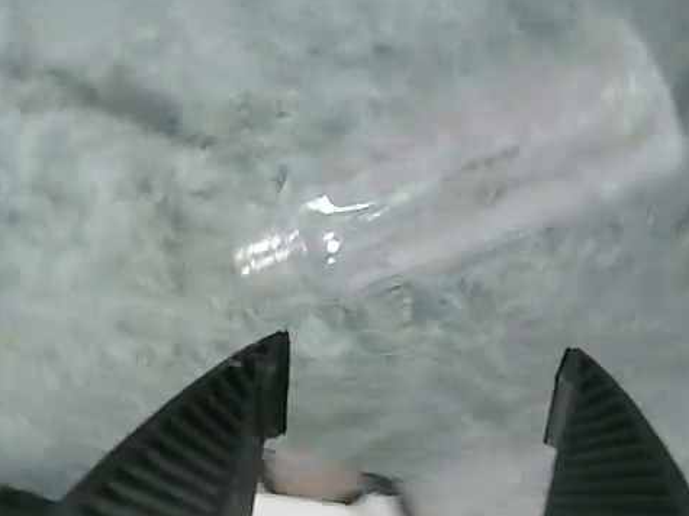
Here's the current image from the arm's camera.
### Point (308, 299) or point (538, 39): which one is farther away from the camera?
Point (308, 299).

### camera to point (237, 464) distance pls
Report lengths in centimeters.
Roughly 9.9 cm.

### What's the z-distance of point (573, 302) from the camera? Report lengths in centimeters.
Roughly 20.8 cm.

